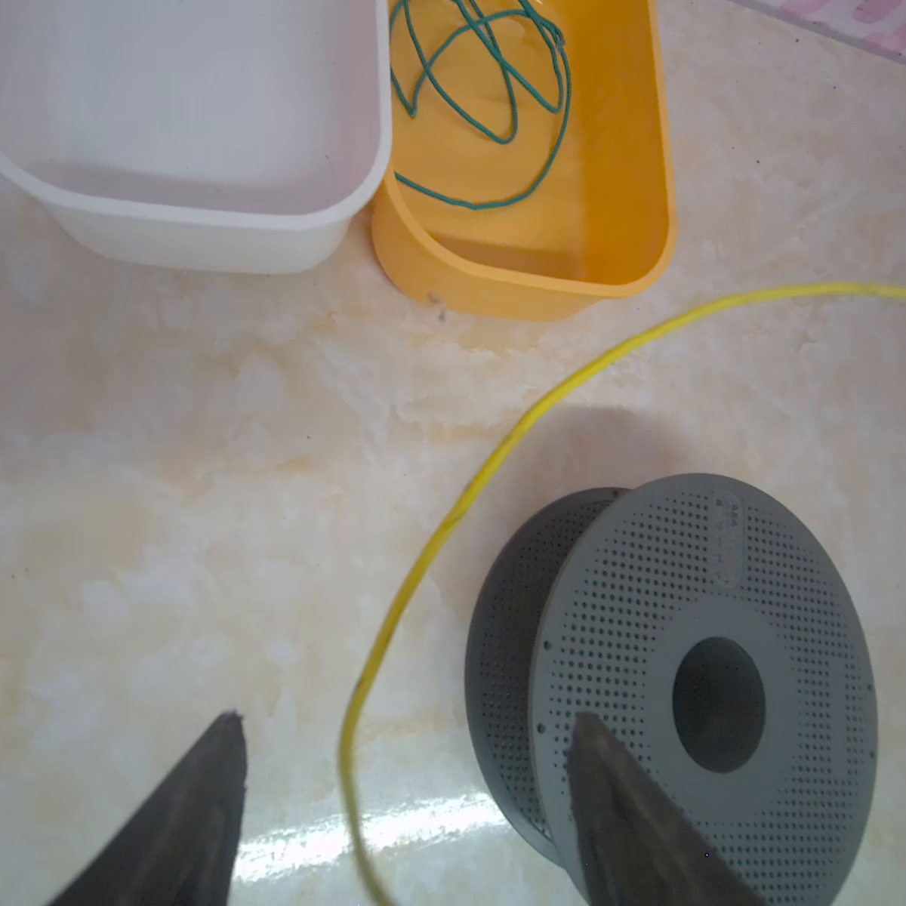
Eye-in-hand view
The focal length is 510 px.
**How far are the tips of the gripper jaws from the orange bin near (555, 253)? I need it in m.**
approximately 0.299 meters

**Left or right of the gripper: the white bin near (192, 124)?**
left

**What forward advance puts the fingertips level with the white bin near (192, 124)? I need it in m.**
approximately 0.251 meters

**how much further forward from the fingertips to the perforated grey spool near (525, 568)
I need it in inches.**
approximately 6.2 inches

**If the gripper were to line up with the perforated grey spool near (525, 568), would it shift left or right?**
right

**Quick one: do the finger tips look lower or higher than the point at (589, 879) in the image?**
higher

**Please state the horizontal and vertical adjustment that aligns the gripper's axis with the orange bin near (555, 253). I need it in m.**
right by 0.100 meters; up by 0.050 meters

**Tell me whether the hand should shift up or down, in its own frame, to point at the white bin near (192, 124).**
up

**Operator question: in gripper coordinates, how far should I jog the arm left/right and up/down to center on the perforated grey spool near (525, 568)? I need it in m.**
right by 0.069 meters; down by 0.088 meters

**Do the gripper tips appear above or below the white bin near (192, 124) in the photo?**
below

